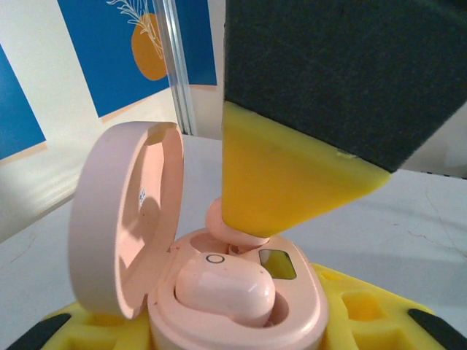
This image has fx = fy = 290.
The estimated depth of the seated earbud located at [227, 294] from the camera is 6 centimeters.
